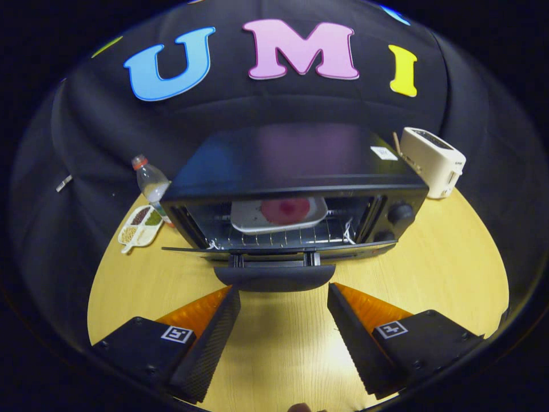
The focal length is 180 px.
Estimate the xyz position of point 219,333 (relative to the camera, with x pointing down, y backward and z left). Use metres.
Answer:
(0.088, -0.081, 0.035)

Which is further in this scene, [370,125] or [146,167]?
[370,125]

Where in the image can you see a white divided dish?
(141, 228)

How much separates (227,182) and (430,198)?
557 millimetres

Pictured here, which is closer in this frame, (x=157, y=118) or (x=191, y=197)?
(x=191, y=197)

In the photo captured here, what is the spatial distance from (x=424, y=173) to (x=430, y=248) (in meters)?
0.27

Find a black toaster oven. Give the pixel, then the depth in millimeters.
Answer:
[290,171], 205 millimeters

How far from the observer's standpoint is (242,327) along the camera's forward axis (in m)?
0.22

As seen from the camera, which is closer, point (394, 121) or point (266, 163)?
point (266, 163)

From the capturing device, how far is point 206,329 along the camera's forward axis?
0.08m

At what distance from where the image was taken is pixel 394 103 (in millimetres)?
502

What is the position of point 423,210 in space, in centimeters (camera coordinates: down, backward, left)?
(1.3, -36.5, -38.9)

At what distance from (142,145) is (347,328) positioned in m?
0.83

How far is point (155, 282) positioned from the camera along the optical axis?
0.944ft

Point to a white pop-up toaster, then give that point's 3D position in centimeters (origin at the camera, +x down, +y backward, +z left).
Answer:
(434, 160), at (-14.3, -33.3, -42.3)

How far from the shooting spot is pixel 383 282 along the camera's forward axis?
0.25 meters

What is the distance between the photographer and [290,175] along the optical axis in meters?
0.20

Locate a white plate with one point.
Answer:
(249, 218)

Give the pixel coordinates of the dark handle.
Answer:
(274, 277)

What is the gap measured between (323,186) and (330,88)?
55.2 centimetres

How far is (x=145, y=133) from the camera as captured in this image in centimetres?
51.9

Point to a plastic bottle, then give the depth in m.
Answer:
(151, 182), 0.306 m

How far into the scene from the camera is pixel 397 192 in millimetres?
172
